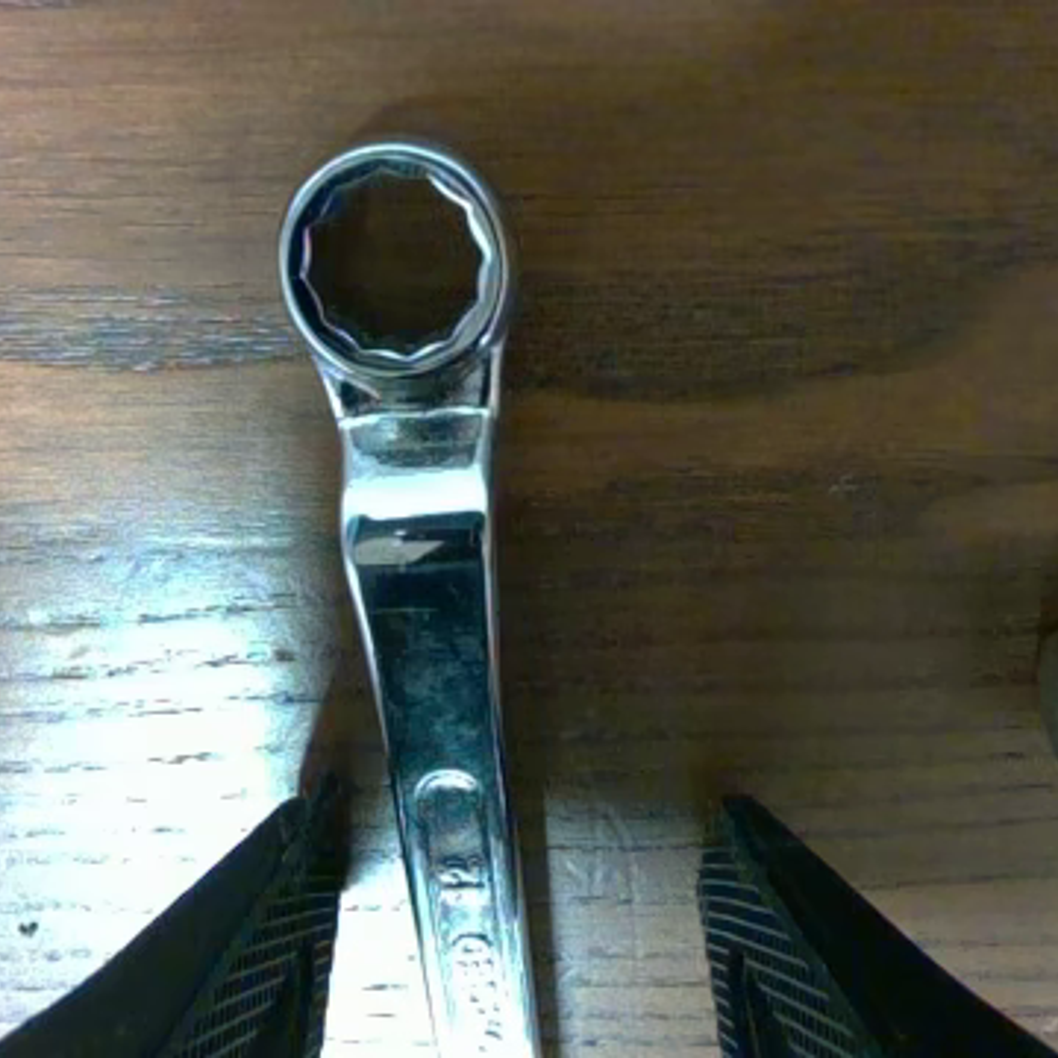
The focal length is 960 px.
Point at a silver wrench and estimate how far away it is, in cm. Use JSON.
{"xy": [409, 383], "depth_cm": 7.6}
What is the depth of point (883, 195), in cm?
8.0
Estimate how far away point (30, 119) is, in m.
0.080
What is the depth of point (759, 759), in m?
0.094
